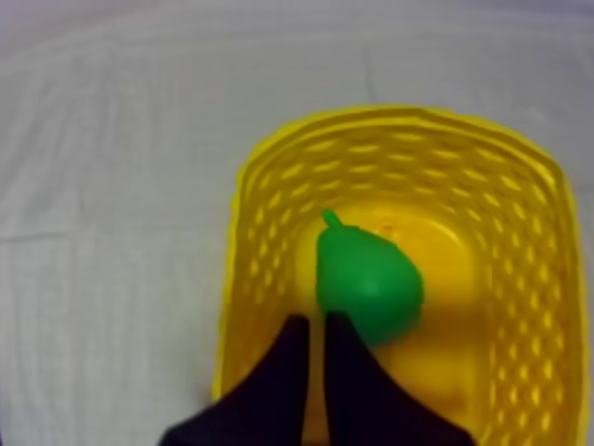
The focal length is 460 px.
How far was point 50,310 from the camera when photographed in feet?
0.999

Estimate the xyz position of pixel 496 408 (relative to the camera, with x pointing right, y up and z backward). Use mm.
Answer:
(125, -119, -256)

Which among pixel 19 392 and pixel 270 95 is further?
pixel 270 95

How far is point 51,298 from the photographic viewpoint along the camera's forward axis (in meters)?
0.308

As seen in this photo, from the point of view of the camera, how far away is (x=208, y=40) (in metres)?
0.386

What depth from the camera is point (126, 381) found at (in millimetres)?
286

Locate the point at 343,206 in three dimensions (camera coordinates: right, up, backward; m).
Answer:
(0.032, 0.011, -0.317)

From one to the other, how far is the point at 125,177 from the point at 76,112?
91 mm

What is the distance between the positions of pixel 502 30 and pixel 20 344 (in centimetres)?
50.5

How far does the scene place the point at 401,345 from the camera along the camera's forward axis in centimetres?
28.9

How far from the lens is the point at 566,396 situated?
0.634ft

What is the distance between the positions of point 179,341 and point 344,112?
18.2 centimetres

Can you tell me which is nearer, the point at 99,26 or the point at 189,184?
the point at 189,184

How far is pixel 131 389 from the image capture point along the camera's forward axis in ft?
0.932

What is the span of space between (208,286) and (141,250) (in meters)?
0.057

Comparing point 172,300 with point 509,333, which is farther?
point 172,300

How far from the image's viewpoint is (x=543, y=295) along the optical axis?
0.772ft

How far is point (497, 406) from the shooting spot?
25.7cm

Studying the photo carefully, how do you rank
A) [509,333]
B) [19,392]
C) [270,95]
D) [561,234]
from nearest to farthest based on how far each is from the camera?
1. [561,234]
2. [509,333]
3. [19,392]
4. [270,95]

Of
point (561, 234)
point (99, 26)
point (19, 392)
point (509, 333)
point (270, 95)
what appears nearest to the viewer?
point (561, 234)

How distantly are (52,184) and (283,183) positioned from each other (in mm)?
210

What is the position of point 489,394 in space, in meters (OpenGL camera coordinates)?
(0.123, -0.112, -0.265)

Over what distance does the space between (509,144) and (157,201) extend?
0.800ft
